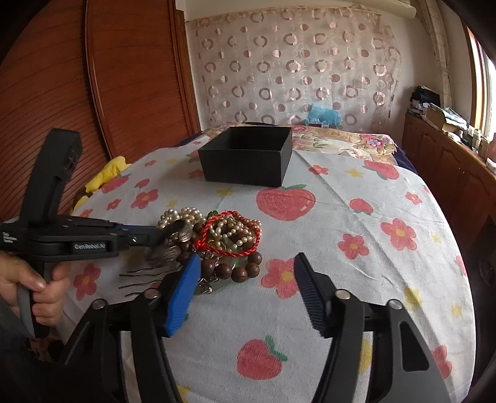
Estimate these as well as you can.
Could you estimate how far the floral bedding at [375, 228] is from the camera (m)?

Roughly 0.190 m from the viewpoint.

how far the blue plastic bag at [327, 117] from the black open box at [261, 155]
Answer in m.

Roughly 1.898 m in a straight line.

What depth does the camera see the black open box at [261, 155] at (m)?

About 0.248 m.

